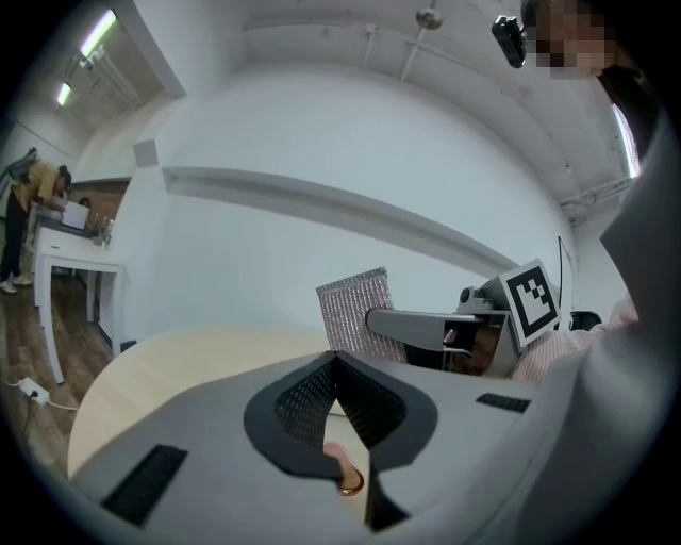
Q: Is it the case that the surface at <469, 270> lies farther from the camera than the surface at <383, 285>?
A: Yep
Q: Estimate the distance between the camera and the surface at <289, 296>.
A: About 868 millimetres.
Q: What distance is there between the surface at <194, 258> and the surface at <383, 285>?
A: That's roughly 1204 millimetres.
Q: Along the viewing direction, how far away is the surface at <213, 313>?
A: Roughly 827 millimetres from the viewpoint.
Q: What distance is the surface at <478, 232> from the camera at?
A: Estimated at 830 millimetres.
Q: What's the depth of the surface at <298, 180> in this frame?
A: Depth: 788 millimetres.
